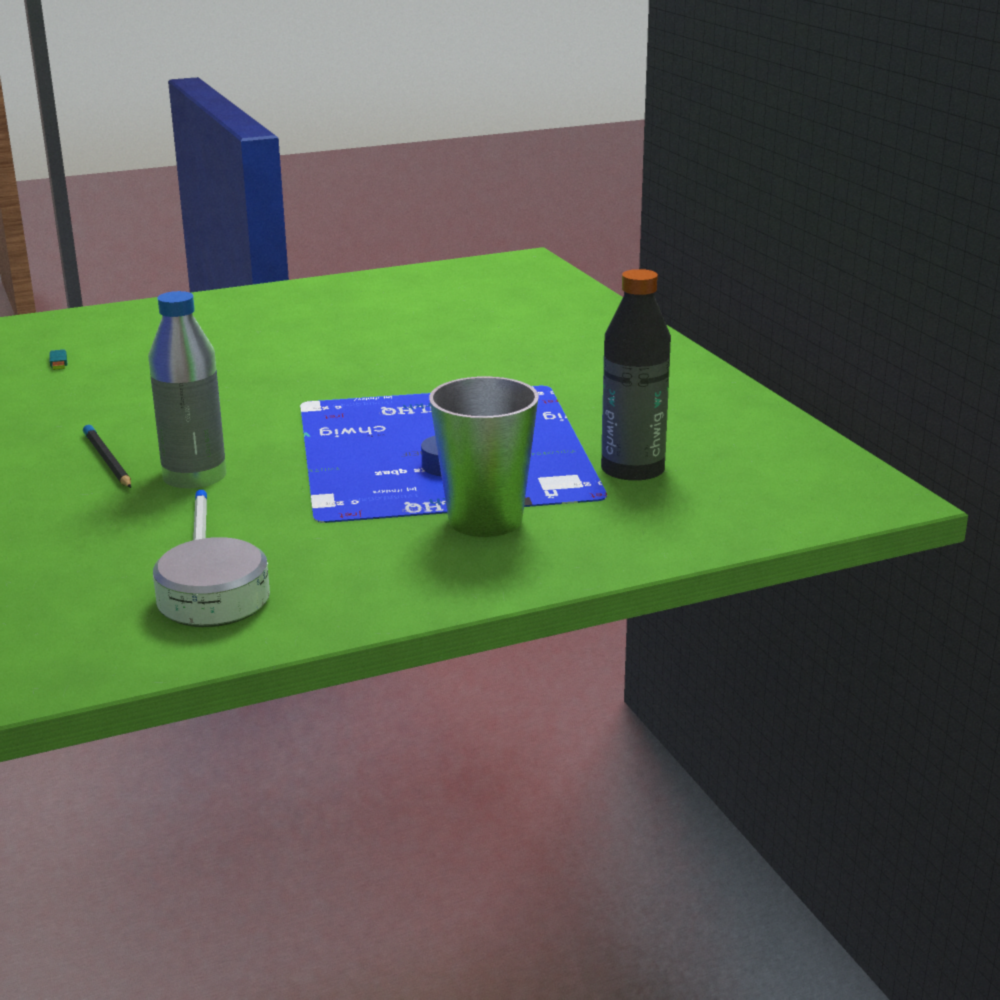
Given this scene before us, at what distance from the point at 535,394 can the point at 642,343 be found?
4.80 inches

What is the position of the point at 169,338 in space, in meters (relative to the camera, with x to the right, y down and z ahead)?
(-0.281, -0.137, 1.258)

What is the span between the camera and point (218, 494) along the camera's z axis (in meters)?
1.298

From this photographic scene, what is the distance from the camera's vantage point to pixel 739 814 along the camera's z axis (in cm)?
207.1

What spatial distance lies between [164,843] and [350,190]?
3632 millimetres

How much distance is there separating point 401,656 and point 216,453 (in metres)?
0.328

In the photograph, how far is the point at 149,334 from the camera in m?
1.674

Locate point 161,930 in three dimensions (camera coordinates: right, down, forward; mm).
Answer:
(-437, 556, 1909)

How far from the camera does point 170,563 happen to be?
111.1 cm

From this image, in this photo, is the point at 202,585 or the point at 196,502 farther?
the point at 196,502

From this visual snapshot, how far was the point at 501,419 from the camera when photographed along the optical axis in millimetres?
1160

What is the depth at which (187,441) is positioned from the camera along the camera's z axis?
4.232ft

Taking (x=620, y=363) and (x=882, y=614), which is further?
(x=882, y=614)

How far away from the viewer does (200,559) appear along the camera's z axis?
43.94 inches

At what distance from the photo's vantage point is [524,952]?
1868 millimetres

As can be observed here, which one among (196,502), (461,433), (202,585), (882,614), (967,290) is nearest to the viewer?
(202,585)

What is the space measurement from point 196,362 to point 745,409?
21.31 inches

